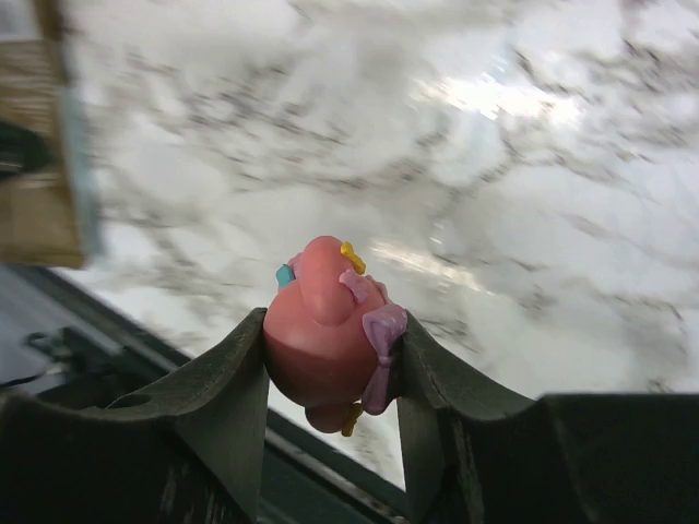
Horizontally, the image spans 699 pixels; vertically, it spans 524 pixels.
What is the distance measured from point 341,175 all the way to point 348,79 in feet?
0.17

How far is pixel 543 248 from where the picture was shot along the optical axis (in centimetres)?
19.7

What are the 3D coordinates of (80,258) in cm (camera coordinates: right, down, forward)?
(-23.3, -0.5, 36.3)

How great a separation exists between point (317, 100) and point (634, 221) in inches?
6.68

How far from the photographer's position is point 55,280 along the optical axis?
1.447 ft

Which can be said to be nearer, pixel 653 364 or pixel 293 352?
pixel 293 352

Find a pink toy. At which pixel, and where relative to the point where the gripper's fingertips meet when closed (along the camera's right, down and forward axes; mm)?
[322,329], offset (-2, -2, -35)

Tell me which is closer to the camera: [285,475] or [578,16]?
[578,16]

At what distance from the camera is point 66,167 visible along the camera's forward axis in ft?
1.17

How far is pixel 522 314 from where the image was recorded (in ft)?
0.68

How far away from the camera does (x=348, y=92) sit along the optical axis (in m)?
0.23

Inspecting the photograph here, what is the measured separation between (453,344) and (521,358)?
3.4 cm

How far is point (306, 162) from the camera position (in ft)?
0.83

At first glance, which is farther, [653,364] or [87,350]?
[87,350]

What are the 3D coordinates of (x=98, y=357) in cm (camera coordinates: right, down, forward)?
(-24.7, 9.1, 41.3)

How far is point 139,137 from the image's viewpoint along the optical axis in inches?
12.93

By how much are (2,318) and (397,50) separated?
0.58m

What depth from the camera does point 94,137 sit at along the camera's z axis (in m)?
0.36
